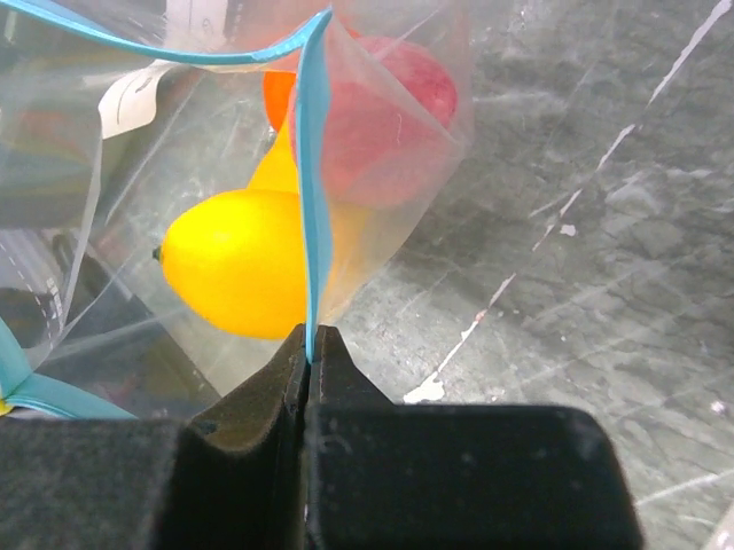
Point (71, 186) is how far from point (375, 360)? Give it in meters. 0.342 m
Point (203, 497) is how far from point (689, 96)? Give it in meters. 0.301 m
Point (587, 386) is how far from point (705, 44)? Give it in meters. 0.184 m
Am I right that point (71, 186) is closer to the camera than point (203, 497), or not? True or false? false
How much more remote from the camera is point (375, 360) than point (689, 96)? Give it in meters. 0.077 m
point (705, 44) further from lens than point (114, 165)
True or false? false
Depth of point (587, 386) from the viewer? Give it in meters. 0.278 m
